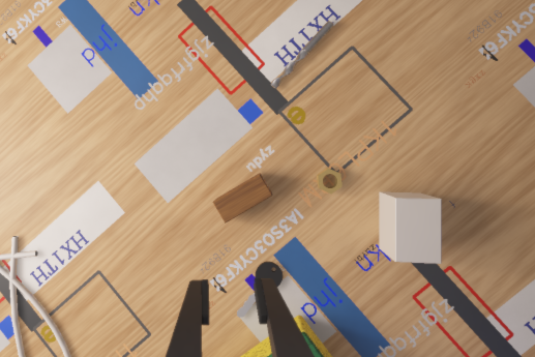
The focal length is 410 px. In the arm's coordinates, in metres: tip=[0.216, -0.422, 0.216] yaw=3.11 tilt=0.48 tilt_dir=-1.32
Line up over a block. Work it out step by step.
Block: at (242, 198)
Going straight down, the gripper lands at: (248, 204)
Offset right in the picture: about -0.005 m
Offset up in the picture: about 0.005 m
Picture right, in the arm's axes = (cos(yaw), sin(yaw)) = (cos(3.11), sin(3.11)) = (-1.000, 0.032)
Picture up, in the arm's axes = (-sin(yaw), cos(yaw)) = (-0.032, -1.000)
Move = offset right * picture right + offset up * picture up = -0.005 * (-1.000, 0.032) + 0.005 * (-0.032, -1.000) = (0.005, -0.005) m
Goal = tip + move = (0.216, -0.422) + (0.005, -0.005) = (0.221, -0.427) m
Length of the move = sqrt(0.005^2 + (-0.005)^2) = 0.007 m
Lined up before the move (within 0.02 m)? 0.007 < 0.02, so yes
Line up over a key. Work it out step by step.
Key: at (262, 272)
Going straight down, the gripper lands at: (248, 204)
Offset right in the picture: about 0.011 m
Offset up in the picture: about -0.063 m
Picture right, in the arm's axes = (cos(yaw), sin(yaw)) = (cos(3.11), sin(3.11)) = (-1.000, 0.032)
Picture up, in the arm's axes = (-sin(yaw), cos(yaw)) = (-0.032, -1.000)
Move = offset right * picture right + offset up * picture up = 0.011 * (-1.000, 0.032) + (-0.063) * (-0.032, -1.000) = (-0.009, 0.063) m
Goal = tip + move = (0.216, -0.422) + (-0.009, 0.063) = (0.207, -0.359) m
Length of the move = sqrt((-0.009)^2 + 0.063^2) = 0.064 m
Lined up before the move (within 0.02 m)? 0.064 >= 0.02, so no
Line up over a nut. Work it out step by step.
Nut: at (336, 183)
Going straight down, the gripper lands at: (248, 204)
Offset right in the picture: about 0.076 m
Offset up in the picture: about 0.016 m
Picture right, in the arm's axes = (cos(yaw), sin(yaw)) = (cos(3.11), sin(3.11)) = (-1.000, 0.032)
Picture up, in the arm's axes = (-sin(yaw), cos(yaw)) = (-0.032, -1.000)
Move = offset right * picture right + offset up * picture up = 0.076 * (-1.000, 0.032) + 0.016 * (-0.032, -1.000) = (-0.077, -0.014) m
Goal = tip + move = (0.216, -0.422) + (-0.077, -0.014) = (0.139, -0.436) m
Length of the move = sqrt((-0.077)^2 + (-0.014)^2) = 0.078 m
Lined up before the move (within 0.02 m)? 0.078 >= 0.02, so no
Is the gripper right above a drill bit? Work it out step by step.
Drill bit: at (304, 52)
Going straight down, the gripper lands at: (248, 204)
Offset right in the picture: about 0.051 m
Offset up in the picture: about 0.132 m
Picture right, in the arm's axes = (cos(yaw), sin(yaw)) = (cos(3.11), sin(3.11)) = (-1.000, 0.032)
Picture up, in the arm's axes = (-sin(yaw), cos(yaw)) = (-0.032, -1.000)
Move = offset right * picture right + offset up * picture up = 0.051 * (-1.000, 0.032) + 0.132 * (-0.032, -1.000) = (-0.055, -0.130) m
Goal = tip + move = (0.216, -0.422) + (-0.055, -0.130) = (0.161, -0.552) m
Length of the move = sqrt((-0.055)^2 + (-0.130)^2) = 0.141 m
Lined up (within 0.02 m)? 0.141 >= 0.02, so no
